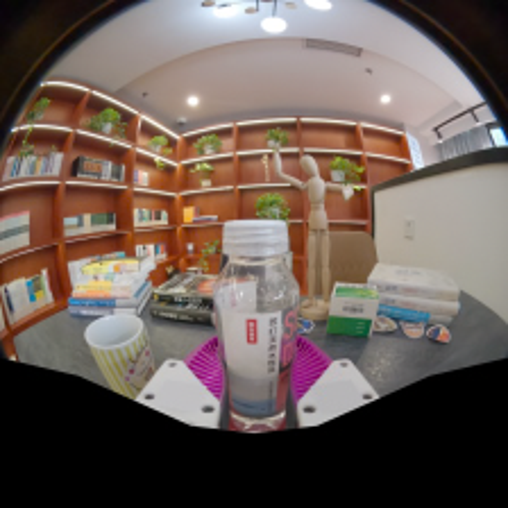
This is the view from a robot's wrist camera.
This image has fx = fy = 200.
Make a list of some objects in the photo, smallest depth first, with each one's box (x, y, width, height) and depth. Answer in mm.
yellow striped cup: [84, 315, 70, 84], 185 mm
green white box: [327, 281, 52, 57], 292 mm
wooden mannequin figure: [272, 150, 70, 170], 349 mm
book: [68, 281, 84, 27], 480 mm
brown chair: [329, 231, 50, 57], 929 mm
green potted plant: [265, 127, 23, 23], 2058 mm
green potted plant: [193, 134, 29, 20], 2170 mm
green potted plant: [190, 163, 23, 23], 2342 mm
wooden bookshelf: [0, 79, 413, 275], 2371 mm
green potted plant: [197, 240, 23, 32], 2521 mm

